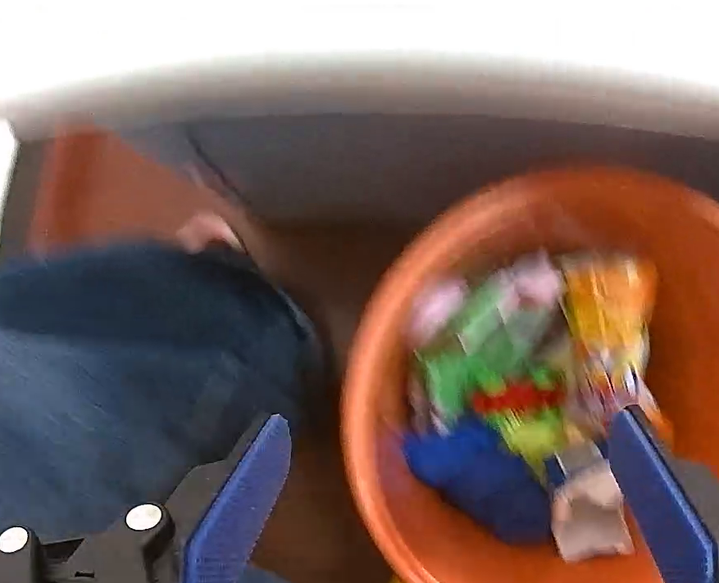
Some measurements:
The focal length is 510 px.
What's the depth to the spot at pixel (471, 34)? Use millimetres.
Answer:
148 mm
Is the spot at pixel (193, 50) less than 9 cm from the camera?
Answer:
no
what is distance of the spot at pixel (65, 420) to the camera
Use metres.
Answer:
0.155 m
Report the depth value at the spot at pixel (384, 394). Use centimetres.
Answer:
24.9 cm
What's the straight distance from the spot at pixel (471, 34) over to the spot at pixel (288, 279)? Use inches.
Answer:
15.6 in
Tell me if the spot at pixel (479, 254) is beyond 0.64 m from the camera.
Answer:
no
